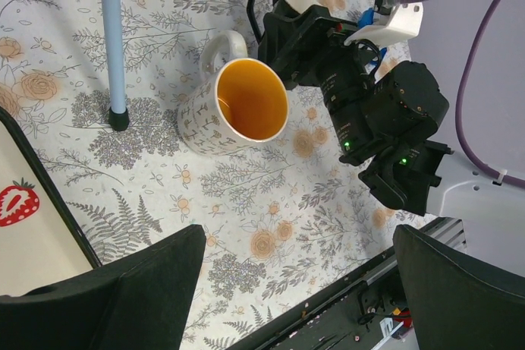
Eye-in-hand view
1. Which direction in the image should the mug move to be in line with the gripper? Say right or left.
right
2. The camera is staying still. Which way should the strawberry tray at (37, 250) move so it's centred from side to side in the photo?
right
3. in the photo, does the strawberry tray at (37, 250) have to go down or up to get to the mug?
up
